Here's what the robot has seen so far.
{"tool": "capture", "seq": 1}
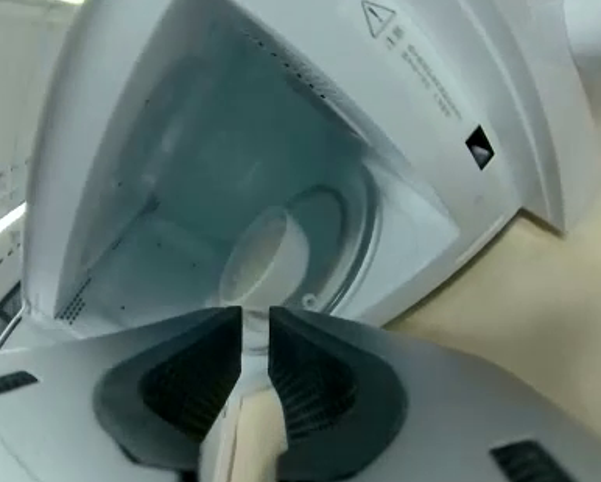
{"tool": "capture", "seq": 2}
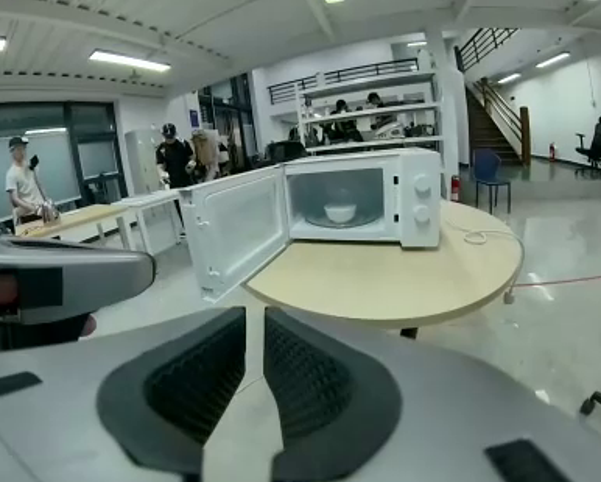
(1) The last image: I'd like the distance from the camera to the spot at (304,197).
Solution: 82.7cm
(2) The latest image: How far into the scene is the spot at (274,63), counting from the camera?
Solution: 337.9cm
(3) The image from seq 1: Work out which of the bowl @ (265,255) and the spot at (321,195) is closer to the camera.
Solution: The bowl @ (265,255)
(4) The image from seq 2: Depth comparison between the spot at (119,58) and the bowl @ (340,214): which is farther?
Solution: The spot at (119,58)
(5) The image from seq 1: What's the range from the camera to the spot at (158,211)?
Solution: 35.7cm
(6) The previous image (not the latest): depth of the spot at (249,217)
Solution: 40.3cm
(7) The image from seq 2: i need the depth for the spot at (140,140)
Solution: 351.7cm
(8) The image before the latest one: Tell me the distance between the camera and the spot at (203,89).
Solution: 25.0cm
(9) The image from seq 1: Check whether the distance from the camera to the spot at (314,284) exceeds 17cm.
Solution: Yes
